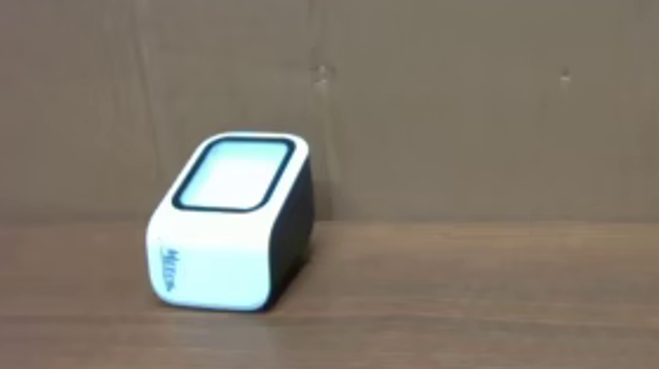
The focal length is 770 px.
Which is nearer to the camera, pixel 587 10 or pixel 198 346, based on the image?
pixel 198 346

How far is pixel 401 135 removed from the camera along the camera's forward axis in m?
0.621

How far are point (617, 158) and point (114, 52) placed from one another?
16.27 inches

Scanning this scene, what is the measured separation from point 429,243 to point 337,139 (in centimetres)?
11.6

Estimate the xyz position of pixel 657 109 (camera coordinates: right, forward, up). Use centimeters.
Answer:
(25.2, 56.1, 5.9)

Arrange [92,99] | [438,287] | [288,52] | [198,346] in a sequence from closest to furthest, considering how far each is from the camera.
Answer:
[198,346]
[438,287]
[288,52]
[92,99]

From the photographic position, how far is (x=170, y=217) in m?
0.530

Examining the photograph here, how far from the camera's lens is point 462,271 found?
0.542 metres

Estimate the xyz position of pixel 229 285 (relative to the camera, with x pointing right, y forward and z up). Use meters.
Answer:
(-0.064, 0.518, -0.068)

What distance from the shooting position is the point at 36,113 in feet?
2.290

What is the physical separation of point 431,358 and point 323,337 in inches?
2.88

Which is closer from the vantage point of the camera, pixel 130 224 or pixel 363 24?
pixel 363 24

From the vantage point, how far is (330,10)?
1.970 ft

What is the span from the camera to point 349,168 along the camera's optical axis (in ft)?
2.111

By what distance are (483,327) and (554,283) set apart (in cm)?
7.6

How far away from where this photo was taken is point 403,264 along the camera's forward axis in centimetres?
56.5

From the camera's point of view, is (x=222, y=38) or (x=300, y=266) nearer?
(x=300, y=266)

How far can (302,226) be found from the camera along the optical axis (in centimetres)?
56.2

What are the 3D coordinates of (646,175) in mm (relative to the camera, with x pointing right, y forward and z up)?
(252, 580, 8)

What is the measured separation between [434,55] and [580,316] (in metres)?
0.234

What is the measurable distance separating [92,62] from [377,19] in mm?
240

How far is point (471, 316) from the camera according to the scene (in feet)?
1.584

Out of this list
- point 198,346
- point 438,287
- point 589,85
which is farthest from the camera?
point 589,85
